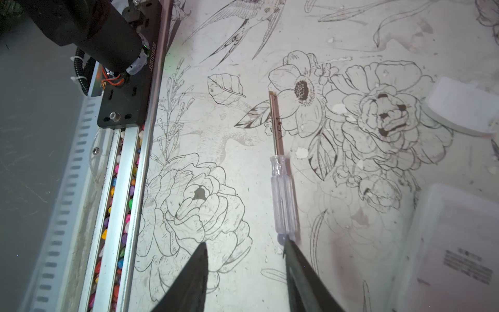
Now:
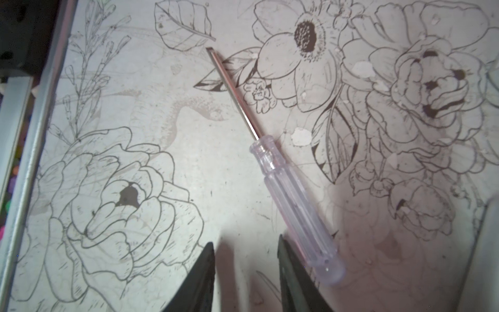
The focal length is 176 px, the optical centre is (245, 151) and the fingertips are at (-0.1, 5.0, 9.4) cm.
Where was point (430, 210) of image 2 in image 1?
[385, 194]
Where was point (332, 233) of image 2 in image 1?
[323, 211]
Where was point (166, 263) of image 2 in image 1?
[224, 232]
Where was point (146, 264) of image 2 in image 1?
[212, 233]
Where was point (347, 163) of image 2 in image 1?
[331, 168]
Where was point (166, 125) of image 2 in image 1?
[219, 150]
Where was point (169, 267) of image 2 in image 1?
[225, 234]
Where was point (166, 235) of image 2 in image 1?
[223, 216]
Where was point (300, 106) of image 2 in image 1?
[300, 134]
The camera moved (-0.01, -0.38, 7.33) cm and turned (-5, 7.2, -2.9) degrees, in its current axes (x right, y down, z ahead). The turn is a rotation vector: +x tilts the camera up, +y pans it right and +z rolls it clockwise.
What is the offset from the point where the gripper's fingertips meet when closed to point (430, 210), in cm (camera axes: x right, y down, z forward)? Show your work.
Same point in image 1: (385, 194)
Lens distortion: small
With the camera's turn undone = (385, 194) rotated by (5, -7.2, 2.9) degrees = (348, 181)
Disparity in x = 348 - 430 = -82 px
Pixels from centre = 348 - 245 = 103 px
Depth = (focal length × move right - pixels from centre × move ahead) / disparity = (176 × (-0.01) - 103 × 7.33) / (-82) = (-1.76 - 754.99) / (-82) = -756.75 / (-82) = 9.2 cm
Right of the camera ≈ 9.8 cm
Down from the camera ≈ 2.9 cm
From the fingertips = (right, down, depth) - fingertips = (9.8, 2.9, 9.2) - (-0.1, 5.0, 9.4) = (9.9, -2.1, -0.2) cm
Between the fingers? no
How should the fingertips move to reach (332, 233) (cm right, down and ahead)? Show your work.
Same point in image 1: (323, 211)
Lens distortion: small
With the camera's turn undone = (323, 211) rotated by (5, -7.2, 2.9) degrees = (294, 195)
Disparity in x = 294 - 332 = -38 px
Pixels from centre = 294 - 245 = 49 px
Depth = (focal length × move right - pixels from centre × move ahead) / disparity = (176 × (-0.01) - 49 × 7.33) / (-38) = (-1.76 - 359.17) / (-38) = -360.93 / (-38) = 9.5 cm
Right of the camera ≈ 4.7 cm
Down from the camera ≈ 4.1 cm
From the fingertips = (right, down, depth) - fingertips = (4.7, 4.1, 9.5) - (-0.1, 5.0, 9.4) = (4.8, -0.9, 0.1) cm
Between the fingers? maybe
